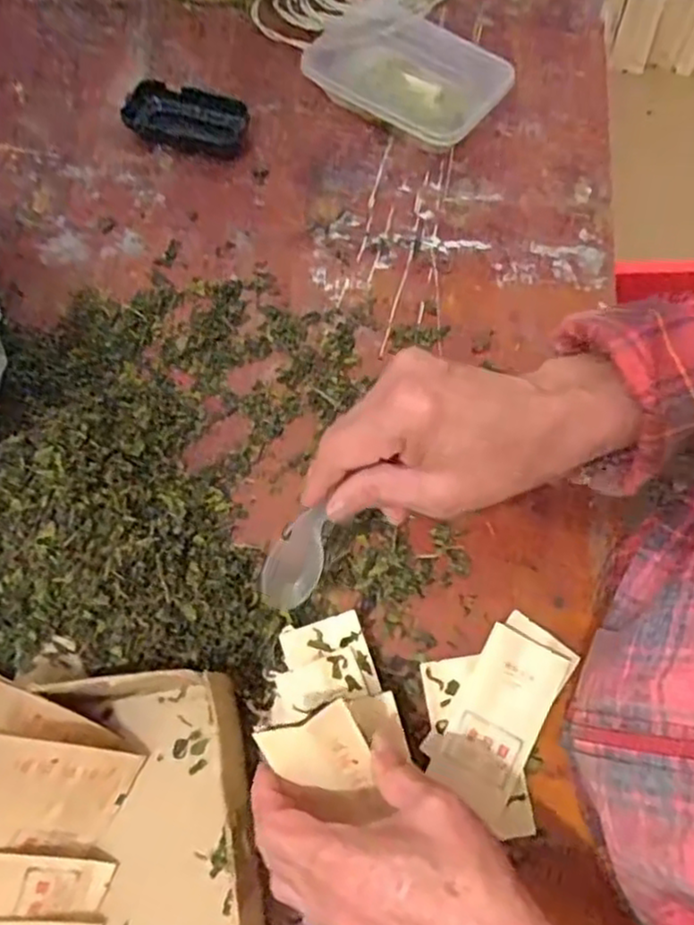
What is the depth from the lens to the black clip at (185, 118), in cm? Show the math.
Edge pixels: (123, 104), (246, 133)
True size across the view ≈ 11.4 cm
Size in pixels = √((246 − 123)² + (133 − 104)²) = 126 px
Focal length ≈ 690 px
Depth = focal length × true size / size in pixels = 690 × 11.4 / 126 = 62.4 cm
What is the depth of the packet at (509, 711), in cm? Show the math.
Edge pixels: (513, 611), (512, 838)
True size across the view ≈ 14.5 cm
Size in pixels = √((513 − 512)² + (838 − 611)²) = 227 px
Depth = focal length × true size / size in pixels = 690 × 14.5 / 227 = 44.1 cm
